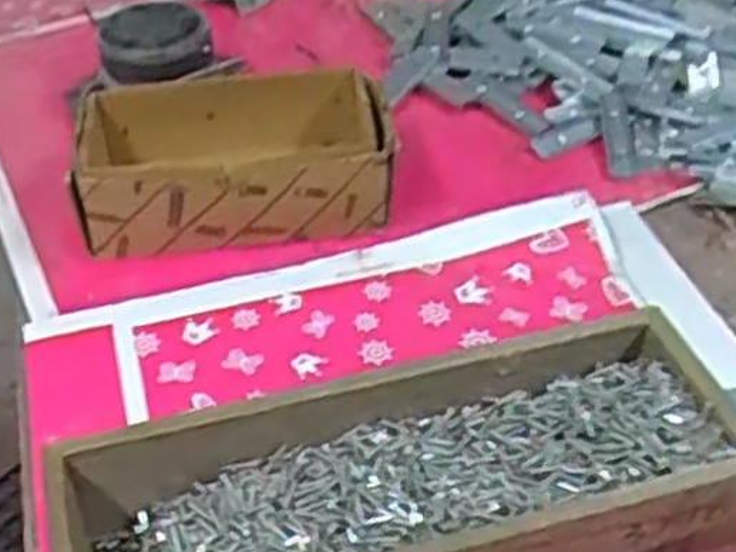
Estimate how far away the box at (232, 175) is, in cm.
65.5
